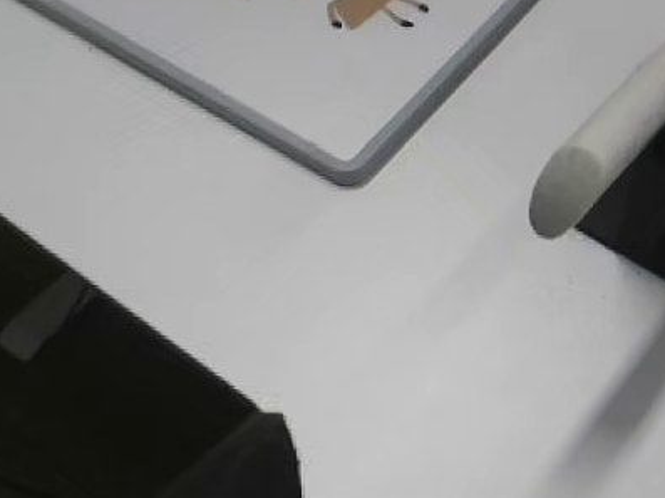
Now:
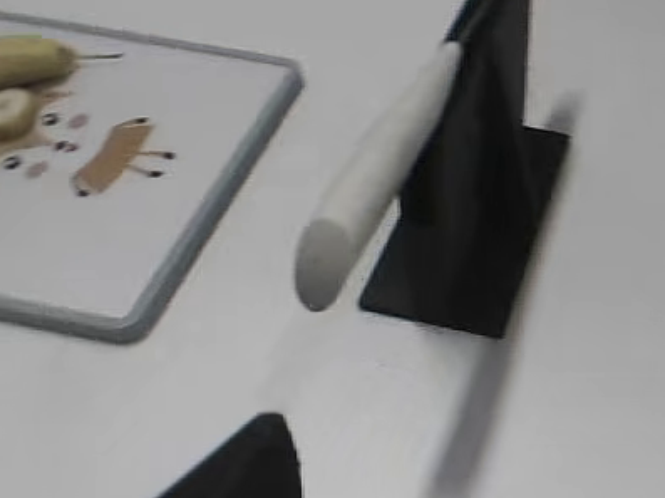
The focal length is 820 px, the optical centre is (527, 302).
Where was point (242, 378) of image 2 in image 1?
[437, 255]
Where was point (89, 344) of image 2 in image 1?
[309, 179]
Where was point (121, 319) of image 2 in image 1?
[344, 162]
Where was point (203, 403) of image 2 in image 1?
[397, 269]
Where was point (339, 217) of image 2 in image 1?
[597, 150]
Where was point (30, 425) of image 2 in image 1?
[243, 240]
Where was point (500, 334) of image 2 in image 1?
out of view
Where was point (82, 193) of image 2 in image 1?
[336, 24]
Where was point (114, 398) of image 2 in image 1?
[320, 238]
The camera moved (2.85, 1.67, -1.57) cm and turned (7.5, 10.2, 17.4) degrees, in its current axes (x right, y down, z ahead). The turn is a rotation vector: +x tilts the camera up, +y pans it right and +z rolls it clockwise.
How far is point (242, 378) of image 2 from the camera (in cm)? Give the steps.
Same point in image 1: (437, 255)
Lens distortion: small
Without the rotation = (437, 255) rotated by (-7.5, -10.2, -17.4) degrees = (292, 414)
Shift in x = 292 - 242 = 50 px
Pixels from centre = 292 - 527 = -235 px
Depth = (focal length * move right - pixels from centre * move ahead) / shift = (820 * 2.85 - (-235) * (-1.57)) / 50 = (2337 - 368.95) / 50 = 1968.05 / 50 = 39.4 cm
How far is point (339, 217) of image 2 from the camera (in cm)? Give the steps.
Same point in image 1: (597, 150)
Lens distortion: small
Without the rotation = (597, 150) rotated by (-7.5, -10.2, -17.4) degrees = (421, 265)
Shift in x = 421 - 339 = 82 px
Pixels from centre = 421 - 527 = -106 px
Depth = (focal length * move right - pixels from centre * move ahead) / shift = (820 * 2.85 - (-106) * (-1.57)) / 82 = (2337 - 166.42) / 82 = 2170.58 / 82 = 26.5 cm
